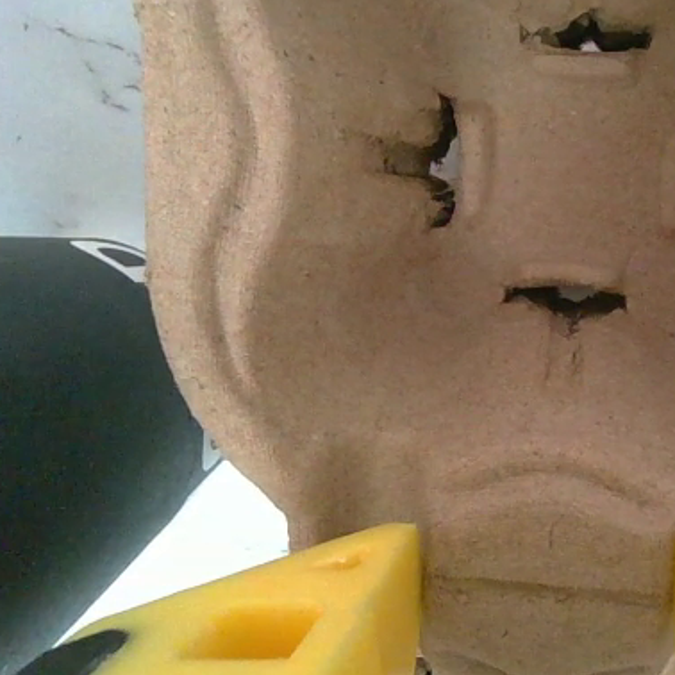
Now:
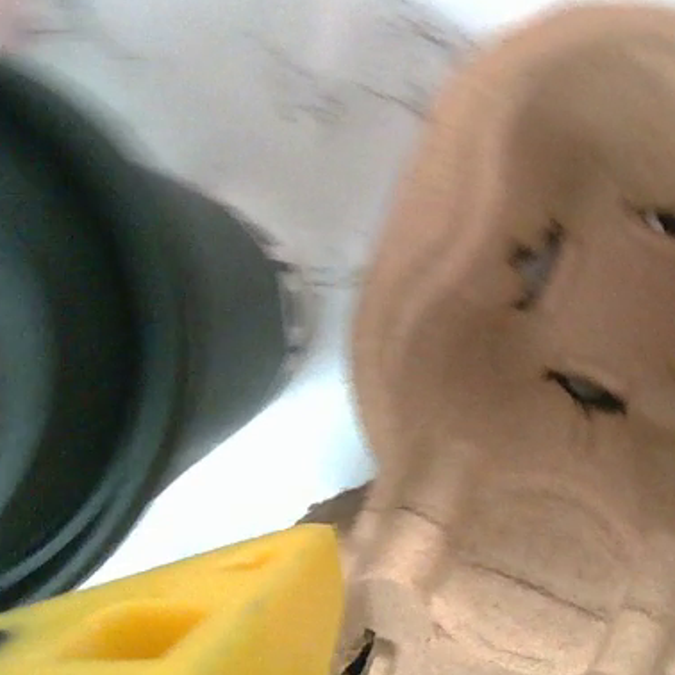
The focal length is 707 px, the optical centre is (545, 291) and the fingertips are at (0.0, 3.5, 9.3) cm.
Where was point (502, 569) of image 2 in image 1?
[492, 587]
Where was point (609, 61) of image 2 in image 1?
out of view
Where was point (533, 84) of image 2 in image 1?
out of view
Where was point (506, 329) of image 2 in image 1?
[433, 257]
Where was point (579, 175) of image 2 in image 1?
[439, 17]
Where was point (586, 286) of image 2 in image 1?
[509, 163]
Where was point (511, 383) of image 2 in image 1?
[468, 322]
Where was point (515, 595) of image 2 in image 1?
[523, 614]
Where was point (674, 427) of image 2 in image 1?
out of view
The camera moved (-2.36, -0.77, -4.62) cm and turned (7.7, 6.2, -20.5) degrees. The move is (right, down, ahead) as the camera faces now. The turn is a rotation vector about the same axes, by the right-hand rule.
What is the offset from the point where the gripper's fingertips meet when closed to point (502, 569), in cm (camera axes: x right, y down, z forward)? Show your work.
In image 1: (492, 587)
Lens distortion: small
Corrected for the turn = (492, 587) rotated by (-7.7, -6.2, 20.5) degrees = (281, 656)
Parallax in x = 281 - 502 = -221 px
Pixels from centre = 281 - 545 = -264 px
Depth = (focal length * move right - pixels from centre * move ahead) / parallax = (707 * (-2.36) - (-264) * (-4.62)) / (-221) = (-1668.52 - 1219.68) / (-221) = -2888.2 / (-221) = 13.1 cm
Right of the camera = (x - centre x) * depth / focal length = (502 - 545) * 13.1 / 707 = -0.8 cm
Down from the camera = (y - centre y) * depth / focal length = (569 - 291) * 13.1 / 707 = 5.2 cm
Offset = (right, down, depth) - fingertips = (-0.8, 5.2, 13.1) - (0.0, 3.5, 9.3) = (-0.8, 1.7, 3.8) cm
Would closing now pinch that exact spot? no
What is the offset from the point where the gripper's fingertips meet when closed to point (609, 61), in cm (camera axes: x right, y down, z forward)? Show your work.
In image 1: out of view, so can't triangulate
Depth by eye: about 13.2 cm
Right of the camera = (x - centre x) * depth / focal length = (609 - 545) * 13.2 / 707 = 1.2 cm
Down from the camera = (y - centre y) * depth / focal length = (61 - 291) * 13.2 / 707 = -4.3 cm
Offset = (right, down, depth) - fingertips = (1.2, -4.3, 13.2) - (0.0, 3.5, 9.3) = (1.2, -7.8, 3.9) cm
Would closing now pinch that exact spot? no
